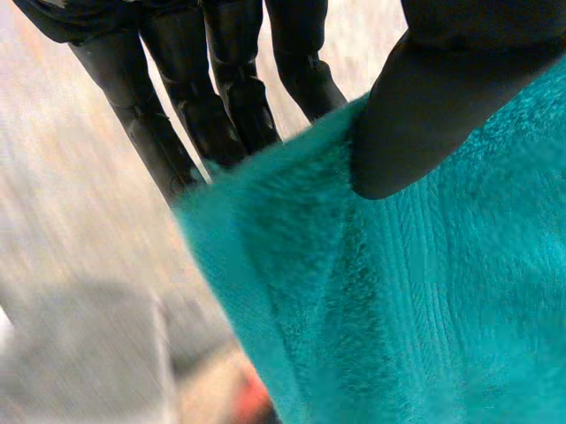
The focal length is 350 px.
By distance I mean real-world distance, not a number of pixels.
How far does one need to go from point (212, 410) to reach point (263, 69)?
59.9cm

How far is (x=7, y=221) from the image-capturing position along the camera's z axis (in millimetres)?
577

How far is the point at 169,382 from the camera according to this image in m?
0.325

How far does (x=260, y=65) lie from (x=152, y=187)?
317 millimetres

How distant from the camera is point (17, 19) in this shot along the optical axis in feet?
1.841

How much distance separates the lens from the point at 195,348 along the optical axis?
351mm

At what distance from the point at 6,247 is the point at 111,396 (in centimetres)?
43.4

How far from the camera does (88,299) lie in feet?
2.044

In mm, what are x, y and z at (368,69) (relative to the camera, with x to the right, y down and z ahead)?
(184, -318, 753)

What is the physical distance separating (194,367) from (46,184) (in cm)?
44.7

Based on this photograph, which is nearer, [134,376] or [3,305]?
[134,376]

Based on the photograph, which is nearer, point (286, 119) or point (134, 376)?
point (134, 376)

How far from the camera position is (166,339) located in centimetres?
34.1

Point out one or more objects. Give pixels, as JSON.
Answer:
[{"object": "towel", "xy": [424, 309]}]

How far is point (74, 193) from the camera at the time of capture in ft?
1.979

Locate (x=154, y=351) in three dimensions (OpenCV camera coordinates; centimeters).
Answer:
(-12.4, 13.1, 33.1)

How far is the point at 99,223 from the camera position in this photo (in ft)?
2.030

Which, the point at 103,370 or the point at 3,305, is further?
the point at 3,305
